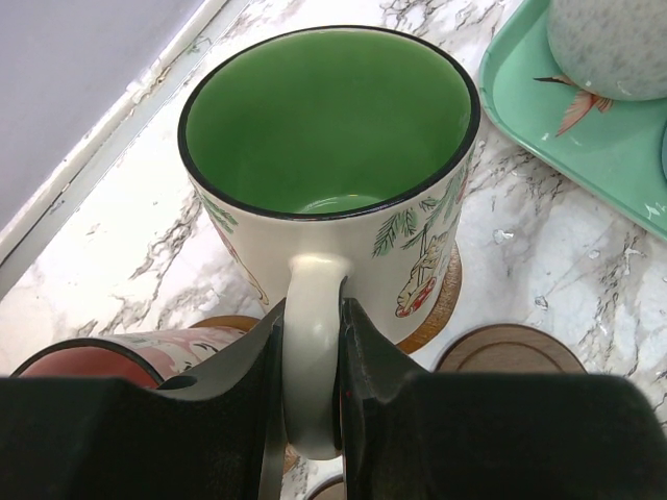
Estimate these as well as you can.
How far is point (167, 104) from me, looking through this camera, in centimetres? Close to 30.1 centimetres.
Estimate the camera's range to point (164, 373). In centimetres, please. Maybe 14.5 centimetres.
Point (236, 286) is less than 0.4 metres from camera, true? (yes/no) yes
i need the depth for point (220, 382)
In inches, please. Roughly 2.9 inches.
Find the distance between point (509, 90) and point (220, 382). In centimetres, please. Somewhere around 25.5 centimetres.
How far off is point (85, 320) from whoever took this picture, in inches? 11.5 inches from the camera.
